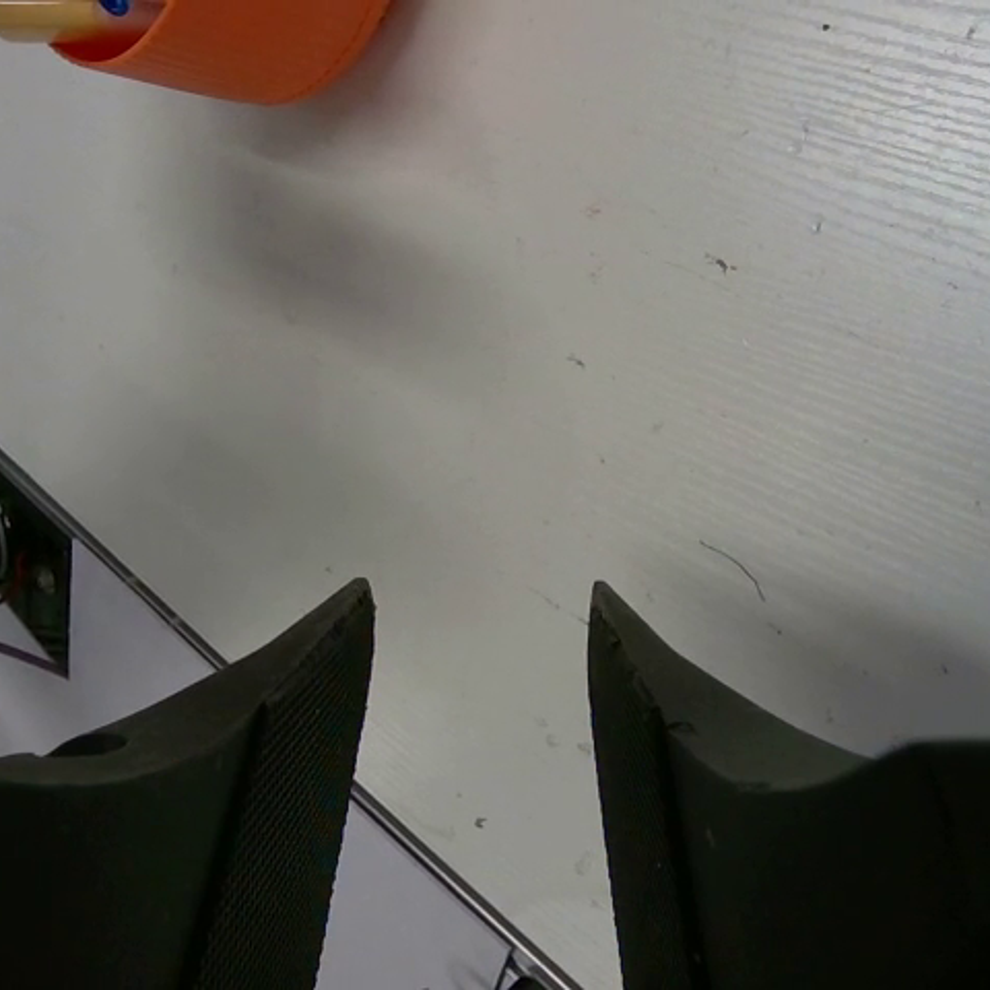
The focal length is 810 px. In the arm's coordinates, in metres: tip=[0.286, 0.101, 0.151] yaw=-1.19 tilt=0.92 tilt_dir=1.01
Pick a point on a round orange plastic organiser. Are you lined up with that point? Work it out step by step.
Round orange plastic organiser: at (232, 50)
Going straight down, the gripper lands at: (761, 497)
Offset right in the image ≈ -0.169 m
Offset up in the image ≈ 0.146 m
Image right, in the arm's axes = (cos(yaw), sin(yaw)) = (cos(-1.19), sin(-1.19)) = (0.372, -0.928)
Image up, in the arm's axes = (-sin(yaw), cos(yaw)) = (0.928, 0.372)
Move = offset right · image right + offset up · image up = -0.169 · (0.372, -0.928) + 0.146 · (0.928, 0.372) = (0.073, 0.211) m
New position = tip + move = (0.286, 0.101) + (0.073, 0.211) = (0.359, 0.312) m
Distance to move = √(0.073² + 0.211²) = 0.223 m
Lined up (within 0.02 m)? 0.223 ≥ 0.02, so no
